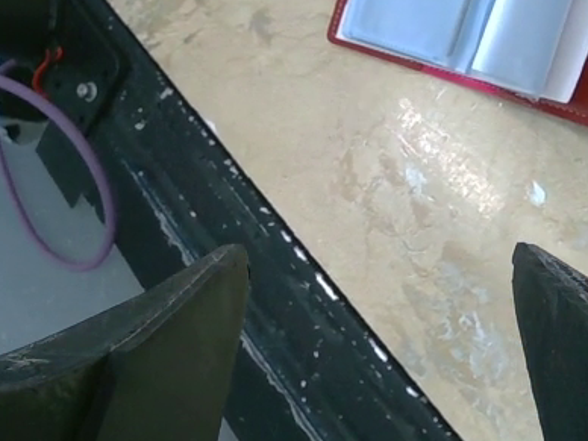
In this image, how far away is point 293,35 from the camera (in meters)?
0.323

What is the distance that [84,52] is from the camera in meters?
0.425

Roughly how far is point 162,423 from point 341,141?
0.223 m

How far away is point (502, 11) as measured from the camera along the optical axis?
9.16 inches

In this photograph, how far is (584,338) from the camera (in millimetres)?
92

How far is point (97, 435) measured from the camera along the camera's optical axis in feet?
0.260

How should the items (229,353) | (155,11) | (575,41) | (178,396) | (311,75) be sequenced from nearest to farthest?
(178,396), (229,353), (575,41), (311,75), (155,11)

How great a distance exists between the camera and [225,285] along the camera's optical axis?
13.4 centimetres

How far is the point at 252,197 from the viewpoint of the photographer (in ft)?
1.133

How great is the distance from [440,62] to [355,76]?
0.056 metres

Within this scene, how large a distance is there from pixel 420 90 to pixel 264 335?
0.162 meters

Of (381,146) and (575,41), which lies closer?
(575,41)

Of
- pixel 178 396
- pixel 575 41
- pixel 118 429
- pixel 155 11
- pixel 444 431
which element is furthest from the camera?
pixel 155 11

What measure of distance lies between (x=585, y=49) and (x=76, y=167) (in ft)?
1.186

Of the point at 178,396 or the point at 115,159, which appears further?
the point at 115,159

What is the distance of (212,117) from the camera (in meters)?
0.367

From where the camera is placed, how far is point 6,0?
1.336 ft

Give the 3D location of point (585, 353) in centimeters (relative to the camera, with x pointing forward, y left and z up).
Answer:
(9.1, -4.7, -2.2)

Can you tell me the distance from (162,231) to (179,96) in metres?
0.085

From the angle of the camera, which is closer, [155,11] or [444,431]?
[444,431]

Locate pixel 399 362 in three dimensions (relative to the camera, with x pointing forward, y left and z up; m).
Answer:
(0.292, -0.052, -0.070)

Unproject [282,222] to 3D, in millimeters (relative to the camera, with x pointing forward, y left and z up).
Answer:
(335, 5, -1)

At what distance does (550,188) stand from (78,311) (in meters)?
0.347
